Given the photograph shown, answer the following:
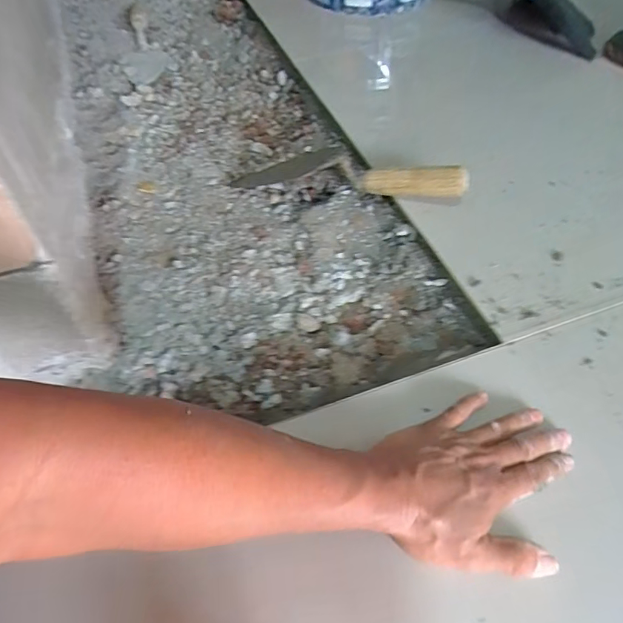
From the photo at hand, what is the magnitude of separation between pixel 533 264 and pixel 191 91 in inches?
25.29

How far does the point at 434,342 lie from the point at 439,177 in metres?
0.186

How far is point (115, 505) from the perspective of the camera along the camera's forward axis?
196mm

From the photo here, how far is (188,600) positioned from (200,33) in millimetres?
1028

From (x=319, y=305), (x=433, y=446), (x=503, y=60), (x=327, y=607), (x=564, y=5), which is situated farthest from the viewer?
(x=503, y=60)

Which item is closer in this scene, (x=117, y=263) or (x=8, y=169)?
(x=8, y=169)

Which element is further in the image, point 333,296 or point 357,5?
point 357,5

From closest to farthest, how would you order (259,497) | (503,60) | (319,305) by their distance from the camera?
(259,497)
(319,305)
(503,60)

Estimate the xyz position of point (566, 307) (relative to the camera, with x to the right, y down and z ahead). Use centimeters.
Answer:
(24.7, -0.4, 46.5)

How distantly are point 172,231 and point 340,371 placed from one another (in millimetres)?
299

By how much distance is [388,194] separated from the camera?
56.6 centimetres

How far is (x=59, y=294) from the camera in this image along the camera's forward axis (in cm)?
37.6

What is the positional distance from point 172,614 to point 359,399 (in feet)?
0.671

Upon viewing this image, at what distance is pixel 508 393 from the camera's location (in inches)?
16.00

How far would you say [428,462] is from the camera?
342 millimetres

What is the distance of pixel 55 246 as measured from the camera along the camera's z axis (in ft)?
1.255

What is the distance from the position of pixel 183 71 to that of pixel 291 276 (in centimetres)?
55.2

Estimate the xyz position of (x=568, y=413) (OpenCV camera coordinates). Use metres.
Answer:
(0.211, 0.084, 0.396)

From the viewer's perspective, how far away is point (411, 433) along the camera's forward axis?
1.207 feet

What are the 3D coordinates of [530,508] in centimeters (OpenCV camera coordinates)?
(15.7, 14.1, 34.4)

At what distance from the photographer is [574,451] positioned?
1.228ft

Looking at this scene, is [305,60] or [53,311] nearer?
[53,311]

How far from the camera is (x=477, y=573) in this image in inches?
12.64
